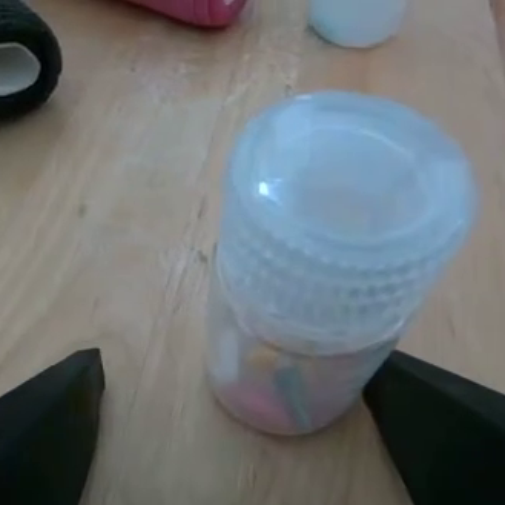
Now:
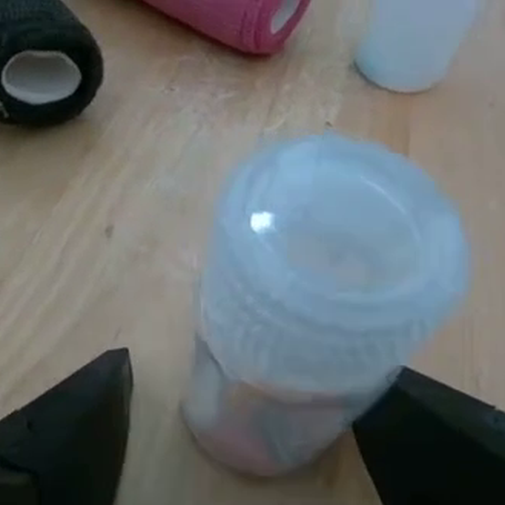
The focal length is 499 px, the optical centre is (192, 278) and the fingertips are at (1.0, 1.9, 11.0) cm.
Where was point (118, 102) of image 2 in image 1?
[82, 87]
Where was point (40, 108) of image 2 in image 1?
[4, 99]
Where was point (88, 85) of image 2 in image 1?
[48, 72]
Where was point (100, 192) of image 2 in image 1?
[71, 175]
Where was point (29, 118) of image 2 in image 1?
out of view
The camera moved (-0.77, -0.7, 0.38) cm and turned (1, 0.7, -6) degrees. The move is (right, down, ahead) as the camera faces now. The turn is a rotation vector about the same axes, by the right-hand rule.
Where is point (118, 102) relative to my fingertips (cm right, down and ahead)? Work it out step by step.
Match in image 1: (82, 87)
Lens distortion: small
Corrected for the turn = (82, 87) rotated by (-1, -0.7, 6) degrees = (96, 86)
Shift in x = 96 - 118 = -22 px
Pixels from centre = 96 - 192 = -96 px
Depth = (focal length × move right - pixels from centre × move ahead) / shift = (499 × (-0.77) - (-96) × 0.38) / (-22) = (-384.23 - (-36.48)) / (-22) = -347.75 / (-22) = 15.8 cm
Right of the camera = (x - centre x) × depth / focal length = (118 - 192) × 15.8 / 499 = -2.3 cm
Down from the camera = (y - centre y) × depth / focal length = (102 - 278) × 15.8 / 499 = -5.6 cm
From the fingertips = (right, down, depth) - fingertips = (-2.3, -5.6, 15.8) - (1.0, 1.9, 11.0) = (-3.3, -7.5, 4.8) cm
Between the fingers? no
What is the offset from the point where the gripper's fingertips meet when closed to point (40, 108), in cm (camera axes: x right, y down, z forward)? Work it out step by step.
Match in image 1: (4, 99)
Lens distortion: small
Corrected for the turn = (4, 99) rotated by (-1, -0.7, 6) degrees = (18, 89)
Shift in x = 18 - 40 = -22 px
Pixels from centre = 18 - 192 = -174 px
Depth = (focal length × move right - pixels from centre × move ahead) / shift = (499 × (-0.77) - (-174) × 0.38) / (-22) = (-384.23 - (-66.12)) / (-22) = -318.11 / (-22) = 14.5 cm
Right of the camera = (x - centre x) × depth / focal length = (40 - 192) × 14.5 / 499 = -4.4 cm
Down from the camera = (y - centre y) × depth / focal length = (108 - 278) × 14.5 / 499 = -4.9 cm
From the fingertips = (right, down, depth) - fingertips = (-4.4, -4.9, 14.5) - (1.0, 1.9, 11.0) = (-5.4, -6.8, 3.5) cm
Between the fingers? no
